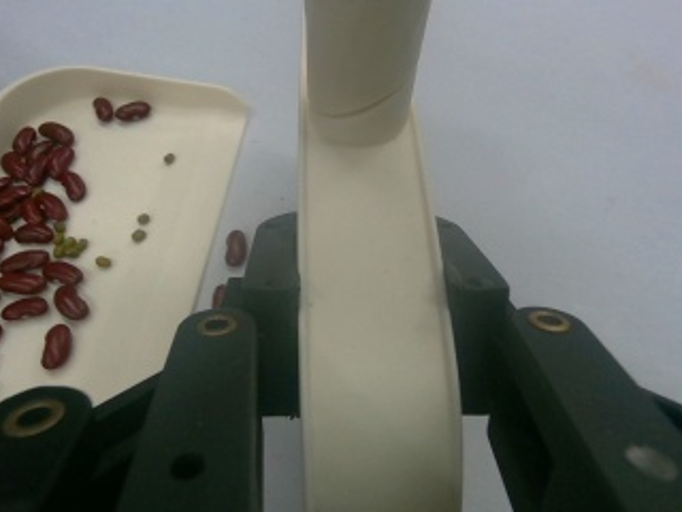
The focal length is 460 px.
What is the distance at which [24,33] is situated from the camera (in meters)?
0.254

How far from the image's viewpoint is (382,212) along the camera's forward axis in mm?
89

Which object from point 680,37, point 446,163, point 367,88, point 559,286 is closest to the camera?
point 367,88

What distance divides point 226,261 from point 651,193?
18.6 cm

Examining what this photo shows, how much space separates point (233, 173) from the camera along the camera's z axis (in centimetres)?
20.6

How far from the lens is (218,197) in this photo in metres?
0.199

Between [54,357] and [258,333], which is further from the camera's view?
[54,357]

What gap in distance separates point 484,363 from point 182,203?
15.3cm

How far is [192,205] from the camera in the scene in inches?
7.73

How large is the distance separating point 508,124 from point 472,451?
0.504 feet

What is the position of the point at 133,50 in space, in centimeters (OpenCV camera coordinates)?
(-11.5, -11.4, 24.9)

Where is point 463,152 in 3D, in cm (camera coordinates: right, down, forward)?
(5.7, -4.8, 21.8)

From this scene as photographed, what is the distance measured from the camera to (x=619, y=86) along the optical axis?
0.808 feet

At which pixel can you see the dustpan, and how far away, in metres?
(180, 214), 0.194 metres

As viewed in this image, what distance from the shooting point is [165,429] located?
0.053 m

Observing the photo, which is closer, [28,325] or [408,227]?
[408,227]

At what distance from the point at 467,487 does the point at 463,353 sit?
0.085m

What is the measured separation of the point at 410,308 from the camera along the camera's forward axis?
0.262 ft
